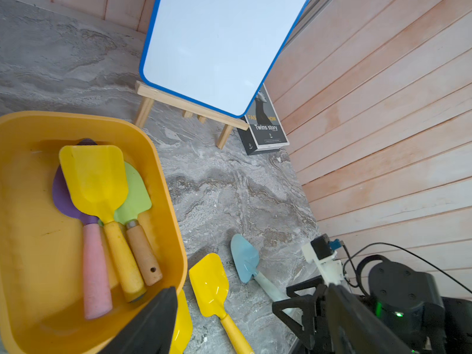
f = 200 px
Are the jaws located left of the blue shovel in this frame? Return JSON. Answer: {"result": false}
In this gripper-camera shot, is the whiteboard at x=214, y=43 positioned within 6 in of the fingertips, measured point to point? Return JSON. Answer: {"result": false}
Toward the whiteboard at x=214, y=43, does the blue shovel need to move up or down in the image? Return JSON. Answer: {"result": "up"}
